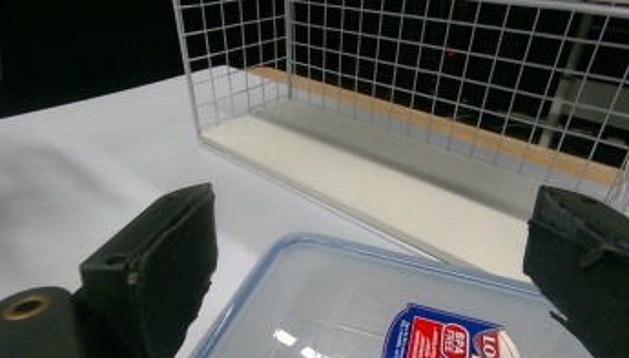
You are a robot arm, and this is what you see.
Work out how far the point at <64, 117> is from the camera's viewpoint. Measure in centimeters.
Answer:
53 centimeters
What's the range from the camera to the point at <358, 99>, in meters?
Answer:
0.61 meters
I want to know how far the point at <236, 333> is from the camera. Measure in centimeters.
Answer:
25 centimeters
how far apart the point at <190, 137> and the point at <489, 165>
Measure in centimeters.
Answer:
34 centimeters
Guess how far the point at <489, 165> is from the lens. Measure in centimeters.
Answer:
40 centimeters
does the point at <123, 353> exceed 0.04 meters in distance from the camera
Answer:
yes
